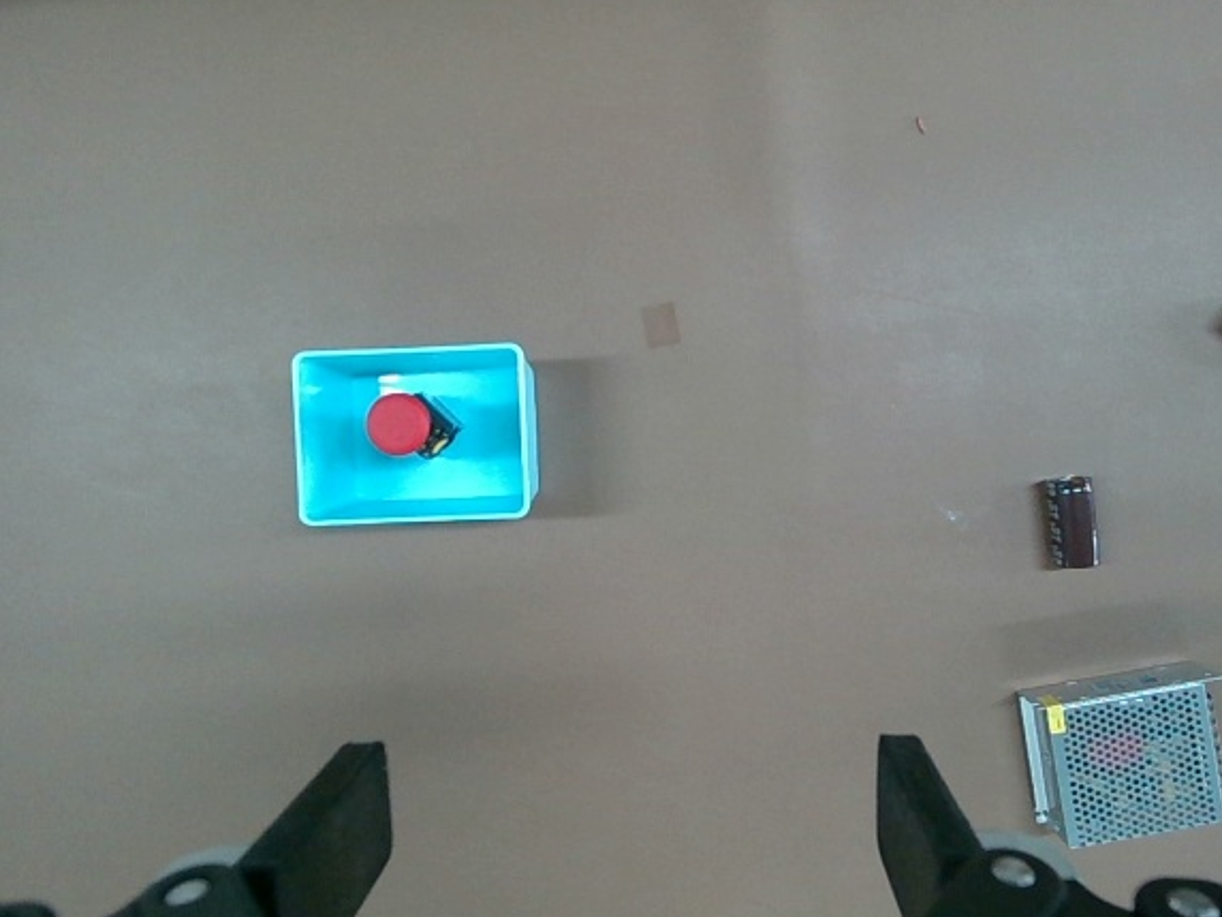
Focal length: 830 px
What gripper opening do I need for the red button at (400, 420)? About 0.037 m
